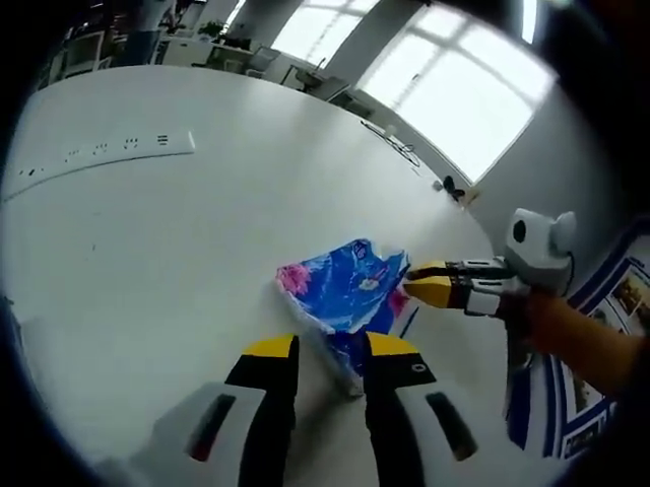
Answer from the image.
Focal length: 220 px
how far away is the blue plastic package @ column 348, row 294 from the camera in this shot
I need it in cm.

17.0 cm

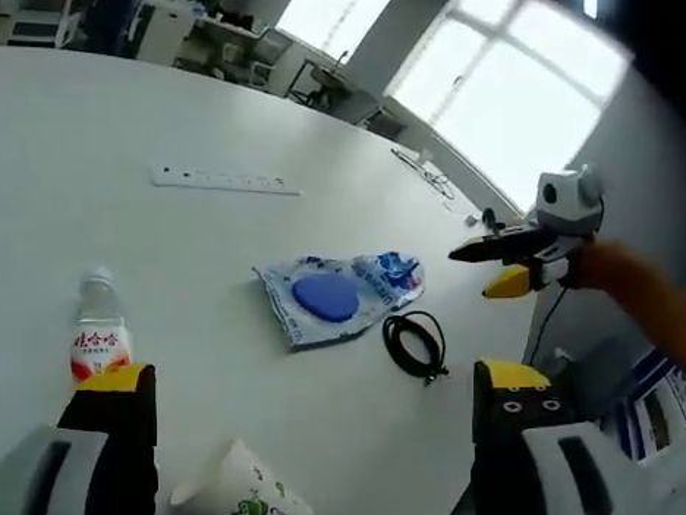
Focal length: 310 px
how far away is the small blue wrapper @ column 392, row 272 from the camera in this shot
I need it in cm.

51.8 cm

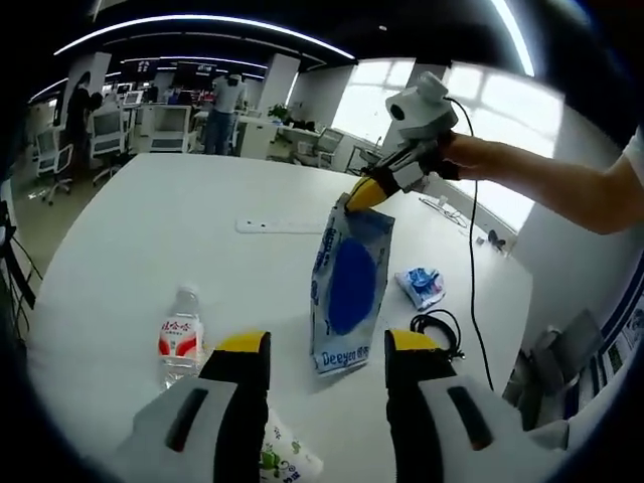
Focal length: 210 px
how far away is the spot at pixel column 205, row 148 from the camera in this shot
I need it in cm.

227.9 cm

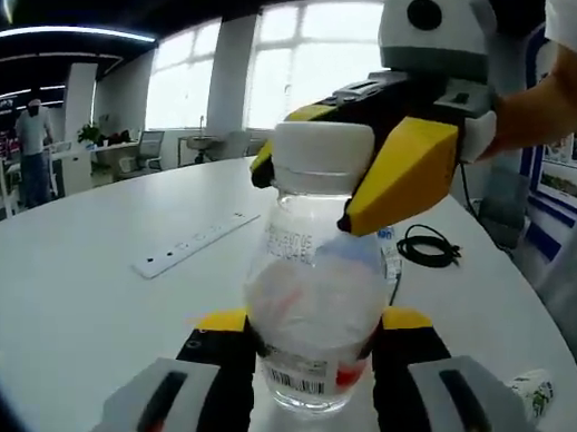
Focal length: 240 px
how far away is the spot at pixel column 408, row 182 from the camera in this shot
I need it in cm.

6.1 cm

